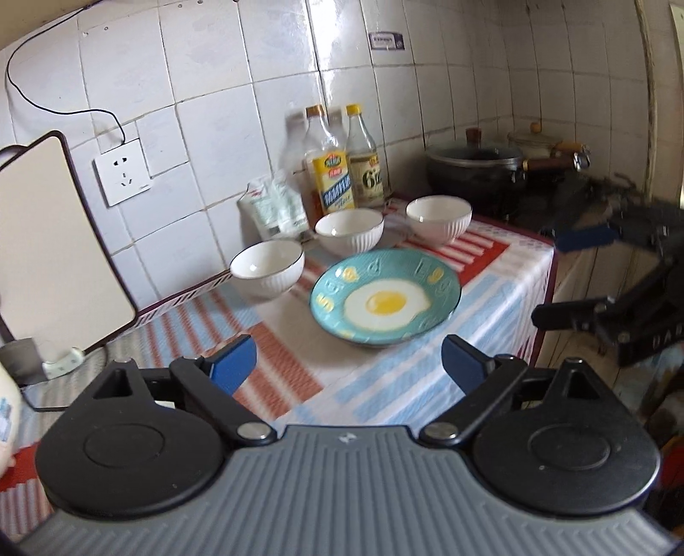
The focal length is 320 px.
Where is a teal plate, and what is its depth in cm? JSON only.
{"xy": [383, 296], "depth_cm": 44.5}
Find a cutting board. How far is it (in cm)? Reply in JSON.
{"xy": [75, 313], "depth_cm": 39.9}
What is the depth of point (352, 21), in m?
0.575
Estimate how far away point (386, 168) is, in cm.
78.5
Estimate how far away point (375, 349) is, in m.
0.370
